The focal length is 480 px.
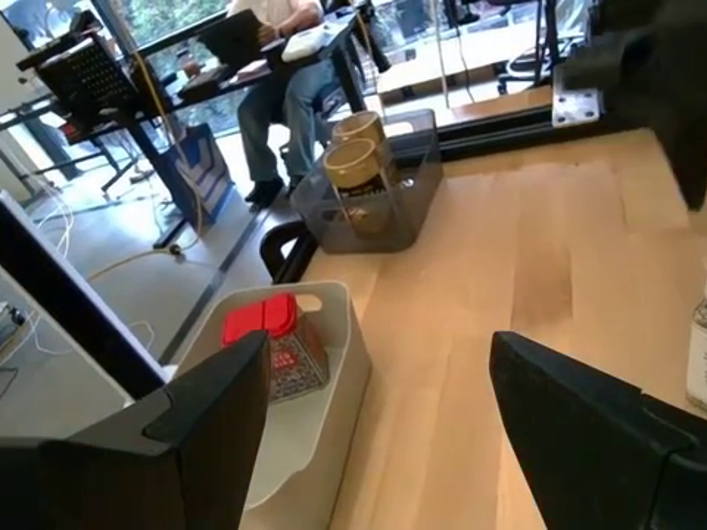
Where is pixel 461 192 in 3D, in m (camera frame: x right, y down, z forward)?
(0.131, -0.089, 0.590)

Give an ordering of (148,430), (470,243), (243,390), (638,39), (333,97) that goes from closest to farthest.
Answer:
1. (148,430)
2. (243,390)
3. (638,39)
4. (470,243)
5. (333,97)

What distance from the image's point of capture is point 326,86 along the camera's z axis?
2.184 meters

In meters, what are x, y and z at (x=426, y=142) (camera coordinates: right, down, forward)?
(0.090, -0.154, 0.606)

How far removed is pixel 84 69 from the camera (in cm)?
209.5

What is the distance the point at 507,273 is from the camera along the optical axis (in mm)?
459

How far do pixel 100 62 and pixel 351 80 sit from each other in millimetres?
1124

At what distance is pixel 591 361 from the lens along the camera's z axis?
0.359m

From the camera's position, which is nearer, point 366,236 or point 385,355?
point 385,355

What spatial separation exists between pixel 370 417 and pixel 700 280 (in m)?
0.277

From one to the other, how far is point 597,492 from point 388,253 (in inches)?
18.76

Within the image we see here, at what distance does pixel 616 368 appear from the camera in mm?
348

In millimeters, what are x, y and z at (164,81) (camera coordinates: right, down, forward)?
(-982, -951, 2413)

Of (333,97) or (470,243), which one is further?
(333,97)

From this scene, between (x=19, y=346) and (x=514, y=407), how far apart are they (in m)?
2.923

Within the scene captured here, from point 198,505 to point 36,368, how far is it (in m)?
2.607

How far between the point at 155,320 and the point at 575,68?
2.268m

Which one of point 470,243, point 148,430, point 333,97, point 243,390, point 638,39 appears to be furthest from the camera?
point 333,97

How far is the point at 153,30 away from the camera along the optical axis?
10.970 feet

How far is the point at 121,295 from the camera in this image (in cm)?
255.9

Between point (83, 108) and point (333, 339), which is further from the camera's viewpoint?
point (83, 108)

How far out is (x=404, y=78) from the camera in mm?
3140

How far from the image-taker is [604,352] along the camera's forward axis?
361 mm
